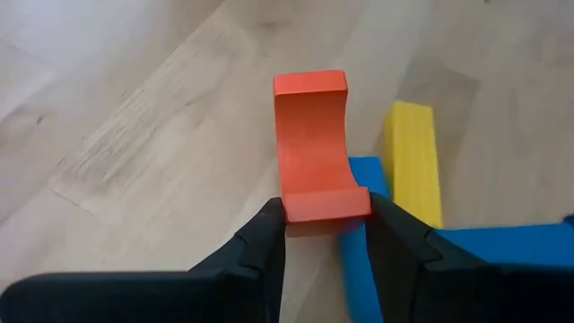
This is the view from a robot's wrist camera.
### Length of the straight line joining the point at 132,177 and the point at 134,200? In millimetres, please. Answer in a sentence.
My estimate is 13 millimeters.

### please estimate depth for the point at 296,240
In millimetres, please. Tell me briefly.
Estimated at 144 millimeters.

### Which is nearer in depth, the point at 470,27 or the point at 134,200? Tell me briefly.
the point at 134,200

